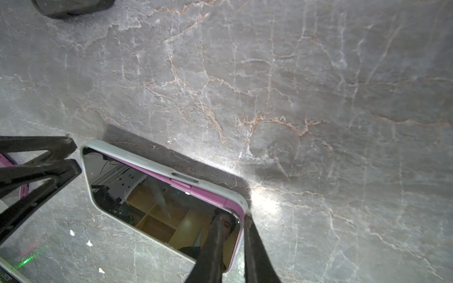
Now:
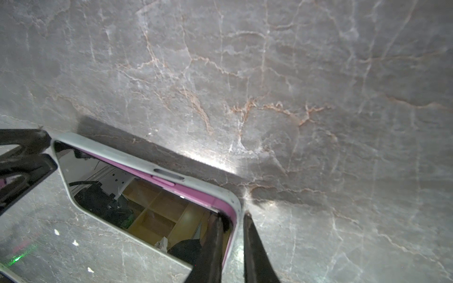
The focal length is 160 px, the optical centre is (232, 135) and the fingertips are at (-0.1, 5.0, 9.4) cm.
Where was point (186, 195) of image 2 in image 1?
[201, 196]
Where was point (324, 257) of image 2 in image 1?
[323, 255]
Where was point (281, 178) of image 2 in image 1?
[285, 182]
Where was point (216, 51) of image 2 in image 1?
[230, 74]
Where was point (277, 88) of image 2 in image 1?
[281, 105]
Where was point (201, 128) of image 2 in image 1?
[215, 137]
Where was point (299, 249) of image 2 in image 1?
[300, 247]
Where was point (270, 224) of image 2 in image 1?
[274, 224]
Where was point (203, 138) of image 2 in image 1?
[216, 146]
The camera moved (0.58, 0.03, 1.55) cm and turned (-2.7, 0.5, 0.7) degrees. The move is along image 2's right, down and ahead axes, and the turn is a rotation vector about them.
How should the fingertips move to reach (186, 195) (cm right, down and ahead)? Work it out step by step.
Match in image 1: (201, 196)
Lens distortion: small
Corrected for the turn = (201, 196) rotated by (2.7, -0.5, -0.7) degrees = (201, 188)
Shift in x = 201 - 186 = 15 px
Pixels from centre = 201 - 232 = -31 px
Depth = (focal length · move right - pixels from centre · move ahead) / shift = (160 · 0.58 - (-31) · 1.55) / 15 = (92.8 - (-48.05)) / 15 = 140.85 / 15 = 9.4 cm
Right of the camera ≈ -2.7 cm
Down from the camera ≈ 3.3 cm
Offset = (right, down, depth) - fingertips = (-2.7, 3.3, 9.4) - (-0.1, 5.0, 9.4) = (-2.6, -1.7, 0.0) cm
Between the fingers? maybe
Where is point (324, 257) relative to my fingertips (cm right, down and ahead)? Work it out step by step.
Match in image 1: (323, 255)
Lens distortion: small
Corrected for the turn = (323, 255) rotated by (2.7, -0.5, -0.7) degrees = (320, 242)
Shift in y = 242 - 257 = -15 px
Pixels from centre = 242 - 135 = 107 px
Depth = (focal length · move down - pixels from centre · move ahead) / shift = (160 · 0.03 - 107 · 1.55) / (-15) = (4.8 - 165.85) / (-15) = -161.05 / (-15) = 10.7 cm
Right of the camera ≈ 6.1 cm
Down from the camera ≈ 7.7 cm
Offset = (right, down, depth) - fingertips = (6.1, 7.7, 10.7) - (-0.1, 5.0, 9.4) = (6.2, 2.7, 1.3) cm
Between the fingers? no
